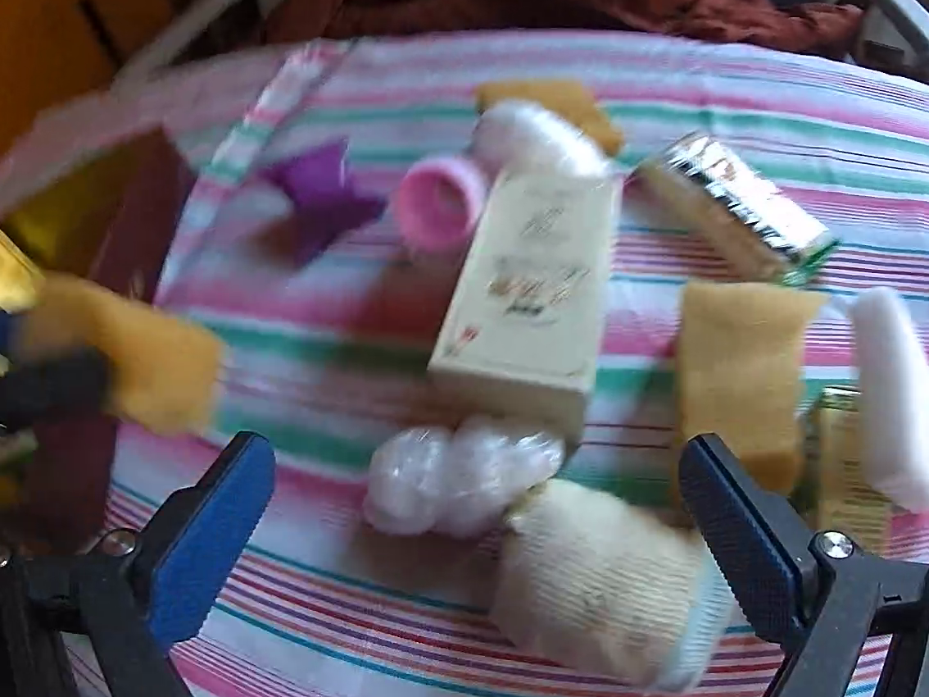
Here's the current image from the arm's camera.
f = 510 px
Q1. Between the claim that the pink roller at [436, 200] is further left than the white bar at [895, 397] and the claim that the white bar at [895, 397] is further left than the pink roller at [436, 200], which is mistaken, the second claim or the first claim? Return JSON.
A1. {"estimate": "the second claim"}

Q2. Dragging the mouse pointer from the sponge at [152, 364] to the foil pack at [731, 207] in this image, which way would it move, right or left? Return JSON.
A2. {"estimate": "right"}

Q3. Would the sponge at [152, 364] take up more of the picture if it were relocated to the pink roller at [436, 200]'s position? Return JSON.
A3. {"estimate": "no"}

Q4. If the image were rotated a full 360 degrees, which side would the sponge at [152, 364] be on, right or left? Return JSON.
A4. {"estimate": "left"}

Q5. If the photo were rotated 90 degrees counterclockwise, would the pink roller at [436, 200] appear above or below the foil pack at [731, 207]? Return JSON.
A5. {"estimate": "below"}

